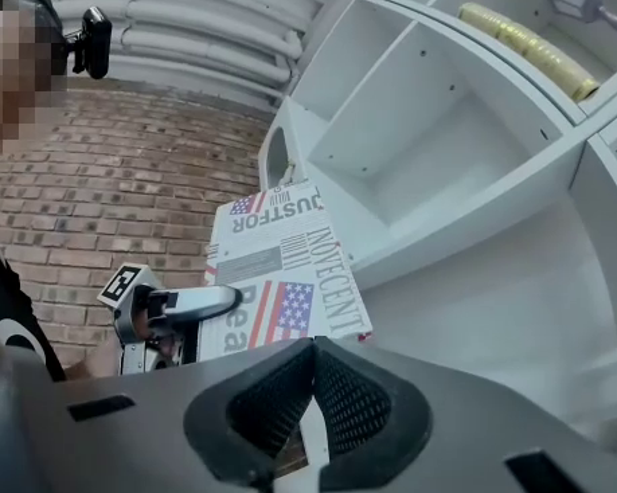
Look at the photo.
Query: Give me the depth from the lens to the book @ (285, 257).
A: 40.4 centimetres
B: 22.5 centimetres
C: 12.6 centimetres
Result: B
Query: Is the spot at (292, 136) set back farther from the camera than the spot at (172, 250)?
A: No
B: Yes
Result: A
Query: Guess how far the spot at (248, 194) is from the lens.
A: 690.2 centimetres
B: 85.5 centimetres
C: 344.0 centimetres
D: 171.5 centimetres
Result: B
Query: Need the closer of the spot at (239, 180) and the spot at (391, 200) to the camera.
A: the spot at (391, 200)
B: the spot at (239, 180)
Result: A
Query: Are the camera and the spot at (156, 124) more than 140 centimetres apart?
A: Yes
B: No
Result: B
